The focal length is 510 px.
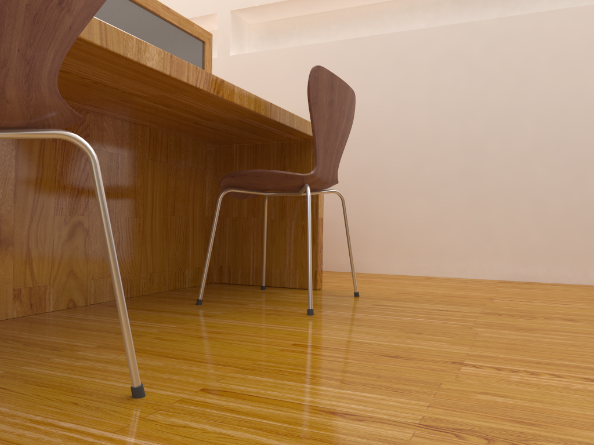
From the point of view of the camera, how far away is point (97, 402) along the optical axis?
687 millimetres

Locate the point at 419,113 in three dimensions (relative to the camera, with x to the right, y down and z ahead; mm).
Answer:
(599, -531, 2511)

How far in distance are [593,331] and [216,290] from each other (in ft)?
3.86

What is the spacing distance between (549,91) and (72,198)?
6.57 feet

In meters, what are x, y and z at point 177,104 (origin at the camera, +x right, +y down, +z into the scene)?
(-0.32, -0.31, 1.37)

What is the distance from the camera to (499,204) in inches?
92.8

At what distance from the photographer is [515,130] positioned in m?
2.33

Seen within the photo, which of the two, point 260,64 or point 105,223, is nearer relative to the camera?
point 105,223

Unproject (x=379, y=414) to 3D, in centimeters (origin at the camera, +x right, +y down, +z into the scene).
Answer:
(11, 25, 66)

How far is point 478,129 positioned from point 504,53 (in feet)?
1.18

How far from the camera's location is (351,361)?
3.01 ft

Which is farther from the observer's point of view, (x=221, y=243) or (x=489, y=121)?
(x=489, y=121)

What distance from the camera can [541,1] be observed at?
2.49 m

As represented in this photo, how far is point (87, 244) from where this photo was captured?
1.48 metres

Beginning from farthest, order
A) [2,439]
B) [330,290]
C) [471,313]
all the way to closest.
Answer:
1. [330,290]
2. [471,313]
3. [2,439]

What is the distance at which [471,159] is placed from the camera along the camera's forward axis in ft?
7.90

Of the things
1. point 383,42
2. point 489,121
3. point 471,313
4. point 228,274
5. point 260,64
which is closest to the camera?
point 471,313

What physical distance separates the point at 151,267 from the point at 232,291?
30 cm

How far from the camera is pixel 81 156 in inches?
57.3

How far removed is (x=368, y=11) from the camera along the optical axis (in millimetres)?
2849

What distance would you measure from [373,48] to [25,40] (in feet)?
7.38

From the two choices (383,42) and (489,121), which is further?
(383,42)

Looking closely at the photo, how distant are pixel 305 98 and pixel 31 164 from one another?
5.58ft
